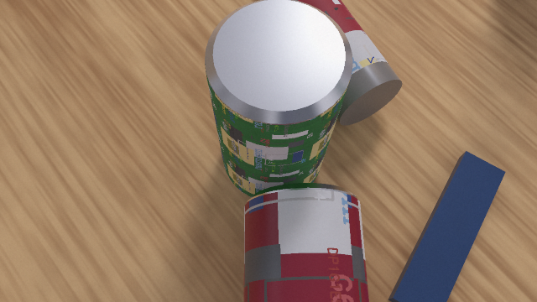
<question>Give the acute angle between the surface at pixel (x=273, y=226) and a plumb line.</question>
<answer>58 degrees</answer>
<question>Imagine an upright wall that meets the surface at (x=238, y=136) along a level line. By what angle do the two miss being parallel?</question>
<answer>0 degrees</answer>
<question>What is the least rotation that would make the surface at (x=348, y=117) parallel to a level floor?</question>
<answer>90 degrees</answer>
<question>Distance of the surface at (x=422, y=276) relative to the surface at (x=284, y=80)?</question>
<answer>15.5 cm</answer>
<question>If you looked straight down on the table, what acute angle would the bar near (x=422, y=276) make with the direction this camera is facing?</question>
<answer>30 degrees</answer>
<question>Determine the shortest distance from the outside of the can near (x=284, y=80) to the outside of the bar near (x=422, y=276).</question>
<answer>7.5 cm</answer>
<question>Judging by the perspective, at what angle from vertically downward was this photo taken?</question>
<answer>23 degrees</answer>
